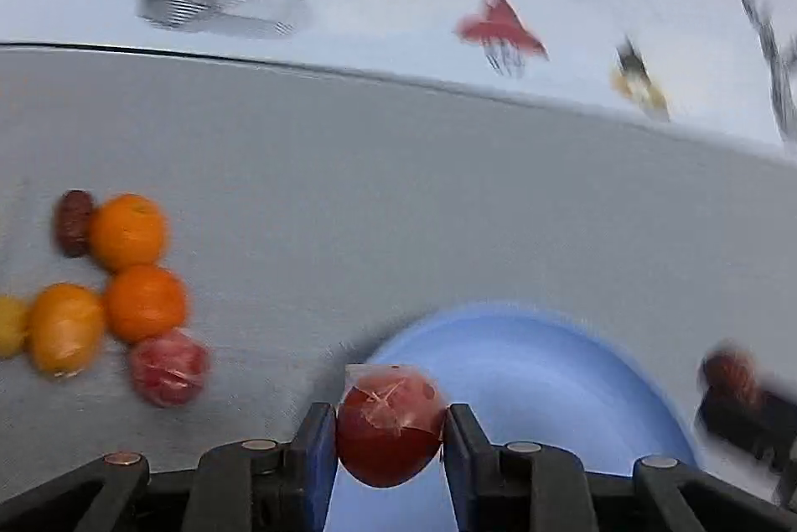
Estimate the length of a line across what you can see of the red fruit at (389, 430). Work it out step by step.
True size ≈ 3.0 cm
Edge pixels: (381, 487), (398, 367)
Size in the image = √((398 - 381)² + (487 - 367)²) = 121 px
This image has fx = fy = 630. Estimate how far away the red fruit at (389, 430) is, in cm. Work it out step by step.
Distance from the camera = focal length · true size / size in the image = 630 · 3.0 / 121 = 15.6 cm
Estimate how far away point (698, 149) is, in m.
0.49
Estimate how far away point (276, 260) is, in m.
0.31
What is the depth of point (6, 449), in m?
0.21
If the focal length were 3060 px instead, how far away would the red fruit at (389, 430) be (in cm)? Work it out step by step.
Distance from the camera = focal length · true size / size in the image = 3060 · 3.0 / 121 = 75.9 cm
